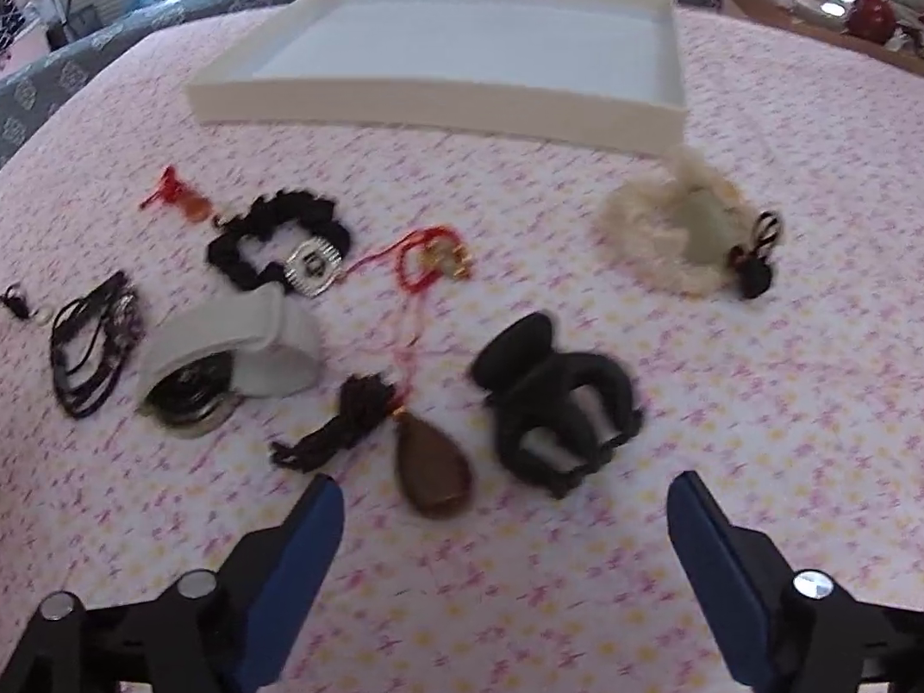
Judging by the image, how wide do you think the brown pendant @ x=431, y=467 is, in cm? 2.5
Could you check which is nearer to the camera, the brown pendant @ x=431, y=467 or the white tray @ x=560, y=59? brown pendant
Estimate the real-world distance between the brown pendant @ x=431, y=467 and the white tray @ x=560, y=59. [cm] 31.3
